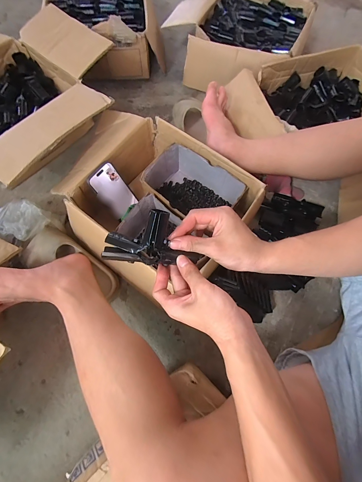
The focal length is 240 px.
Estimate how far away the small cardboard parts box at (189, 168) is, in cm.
59.5
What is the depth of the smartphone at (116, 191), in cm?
56.0
